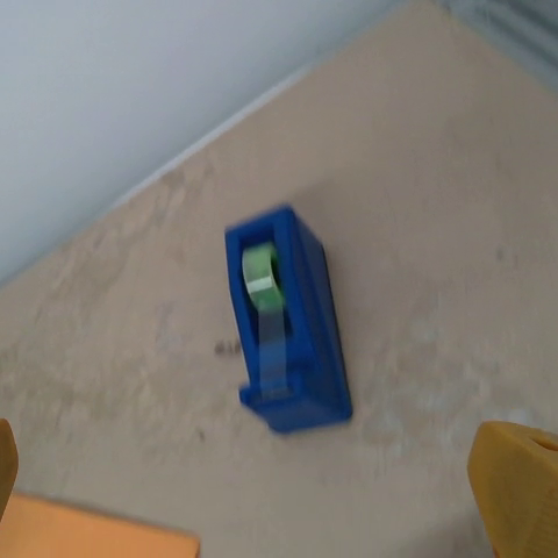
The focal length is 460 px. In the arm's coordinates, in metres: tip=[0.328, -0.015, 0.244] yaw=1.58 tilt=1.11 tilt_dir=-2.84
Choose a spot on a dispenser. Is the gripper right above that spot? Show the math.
Dispenser: pixel (288, 320)
Going straight down, the gripper lands at: (445, 521)
Gap right in the image ≈ -0.065 m
Gap up in the image ≈ 0.121 m
Image right, in the arm's axes = (cos(yaw), sin(yaw)) = (cos(1.58), sin(1.58)) = (-0.009, 1.000)
Image up, in the arm's axes = (-sin(yaw), cos(yaw)) = (-1.000, -0.009)
Move = gap right × image right + gap up × image up = -0.065 × (-0.009, 1.000) + 0.121 × (-1.000, -0.009) = (-0.120, -0.066) m
Target = tip + move = (0.328, -0.015) + (-0.120, -0.066) = (0.208, -0.081) m
Distance to move = √((-0.120)² + (-0.066)²) = 0.137 m
Lined up (within 0.02 m)? 0.137 ≥ 0.02, so no
